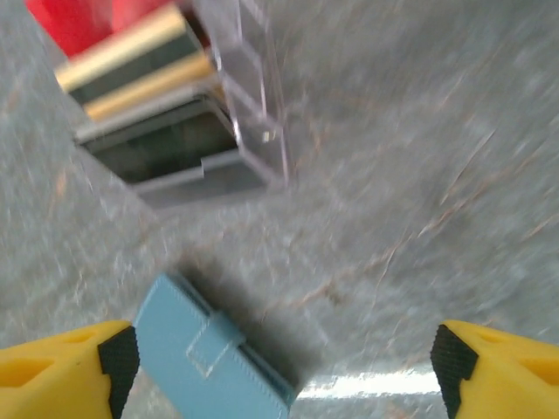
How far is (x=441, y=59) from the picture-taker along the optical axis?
15.1 centimetres

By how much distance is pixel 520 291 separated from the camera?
0.14 meters

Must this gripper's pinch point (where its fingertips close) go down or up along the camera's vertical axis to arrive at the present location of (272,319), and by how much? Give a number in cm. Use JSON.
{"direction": "down", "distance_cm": 3.0}

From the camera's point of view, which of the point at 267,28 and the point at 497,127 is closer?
the point at 497,127

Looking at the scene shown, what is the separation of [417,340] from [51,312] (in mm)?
291

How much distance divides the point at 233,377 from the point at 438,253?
123 mm

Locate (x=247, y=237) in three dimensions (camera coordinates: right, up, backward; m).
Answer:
(-0.021, -0.018, -0.199)

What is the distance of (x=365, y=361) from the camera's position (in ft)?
0.56

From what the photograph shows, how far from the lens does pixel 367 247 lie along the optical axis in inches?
6.66

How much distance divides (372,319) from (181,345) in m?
0.11

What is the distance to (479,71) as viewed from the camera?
0.474 feet

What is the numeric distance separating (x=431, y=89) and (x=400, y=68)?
1.7cm

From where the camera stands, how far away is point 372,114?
0.541 feet

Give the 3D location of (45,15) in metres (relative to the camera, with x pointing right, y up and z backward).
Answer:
(-0.118, 0.095, -0.169)

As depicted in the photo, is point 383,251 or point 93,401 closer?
point 93,401

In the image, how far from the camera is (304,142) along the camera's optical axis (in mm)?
181

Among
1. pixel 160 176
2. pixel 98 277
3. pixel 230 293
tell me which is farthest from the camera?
pixel 98 277

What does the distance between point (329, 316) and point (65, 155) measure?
0.783 feet

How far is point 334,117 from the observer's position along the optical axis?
17.3 centimetres

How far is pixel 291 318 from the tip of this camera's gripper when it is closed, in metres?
0.10

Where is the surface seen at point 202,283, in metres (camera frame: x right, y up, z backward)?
(-0.051, -0.048, -0.216)

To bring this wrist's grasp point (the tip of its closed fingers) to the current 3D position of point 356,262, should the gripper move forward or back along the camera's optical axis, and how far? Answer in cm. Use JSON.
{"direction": "forward", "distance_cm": 7.9}

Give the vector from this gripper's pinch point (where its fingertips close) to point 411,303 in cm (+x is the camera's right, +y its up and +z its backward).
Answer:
(6.1, -1.1, -6.8)

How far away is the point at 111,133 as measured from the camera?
0.546 ft

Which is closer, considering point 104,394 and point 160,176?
point 104,394

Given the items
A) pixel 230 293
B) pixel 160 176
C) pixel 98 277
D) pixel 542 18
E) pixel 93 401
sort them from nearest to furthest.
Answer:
pixel 93 401, pixel 542 18, pixel 160 176, pixel 230 293, pixel 98 277

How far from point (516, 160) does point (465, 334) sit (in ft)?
0.31
